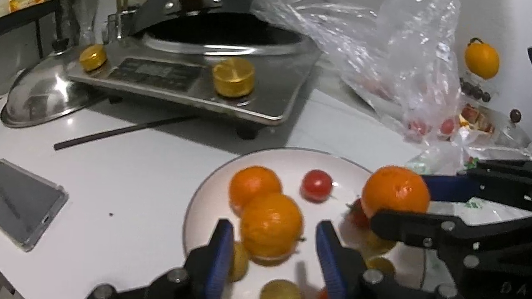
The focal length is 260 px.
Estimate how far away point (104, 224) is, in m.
0.178
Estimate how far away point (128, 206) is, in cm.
19.8
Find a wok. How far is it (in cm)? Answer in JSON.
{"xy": [218, 29], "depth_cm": 34.2}
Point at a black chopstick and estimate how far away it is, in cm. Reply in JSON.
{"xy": [123, 130], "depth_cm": 27.8}
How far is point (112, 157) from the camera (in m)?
0.242
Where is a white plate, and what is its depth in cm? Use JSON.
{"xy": [201, 228], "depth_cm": 16.8}
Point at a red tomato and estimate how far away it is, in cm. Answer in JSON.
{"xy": [316, 185], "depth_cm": 21.1}
